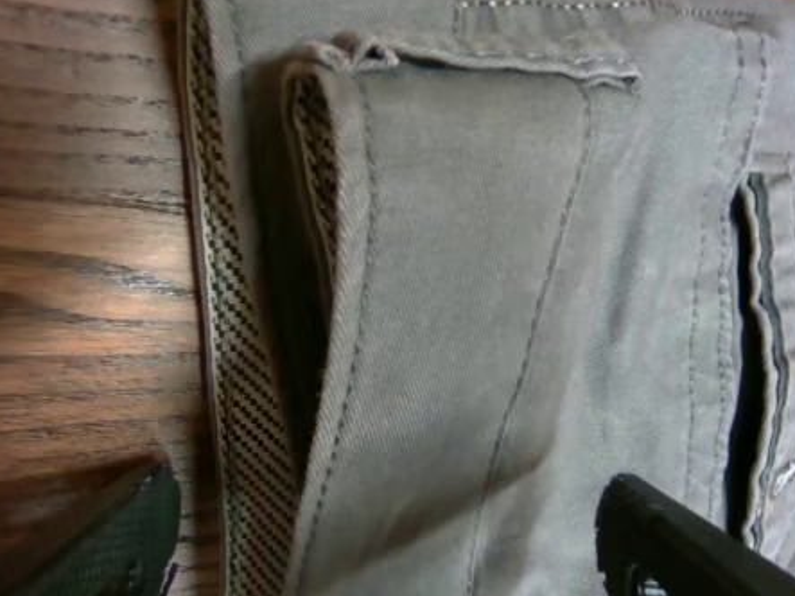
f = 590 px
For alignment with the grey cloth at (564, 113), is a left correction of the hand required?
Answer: no
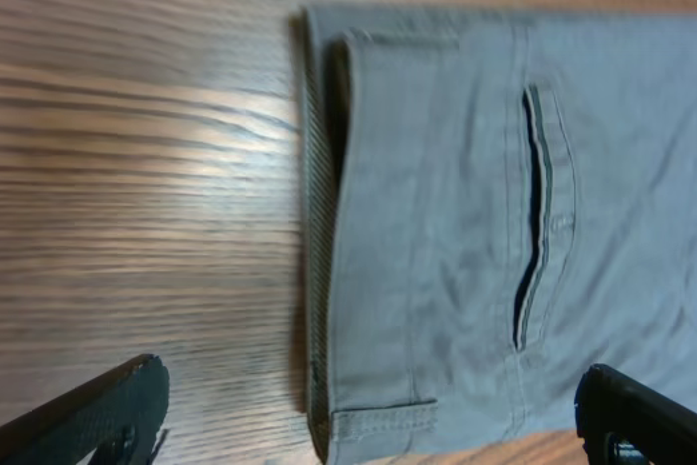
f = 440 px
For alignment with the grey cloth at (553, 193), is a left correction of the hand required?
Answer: no
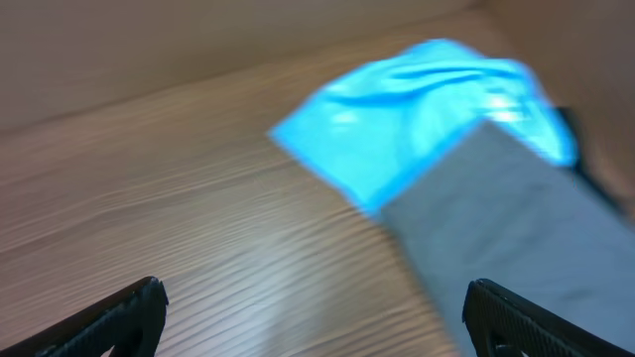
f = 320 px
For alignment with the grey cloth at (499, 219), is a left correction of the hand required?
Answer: no
